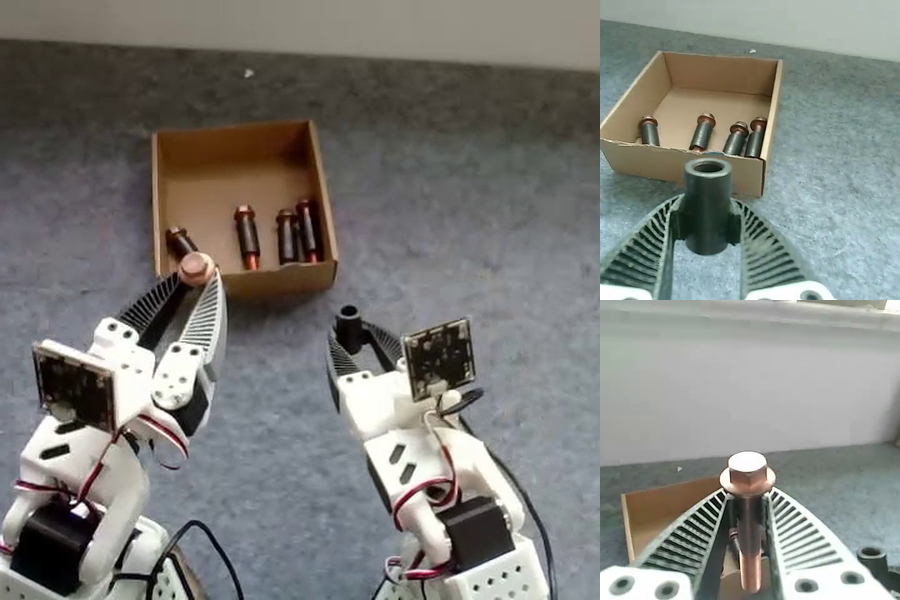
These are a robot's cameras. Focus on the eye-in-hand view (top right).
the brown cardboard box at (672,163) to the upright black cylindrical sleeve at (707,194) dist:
149 mm.
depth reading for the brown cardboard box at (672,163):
246 mm.
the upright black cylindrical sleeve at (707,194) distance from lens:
102 mm.
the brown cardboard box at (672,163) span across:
155 mm.
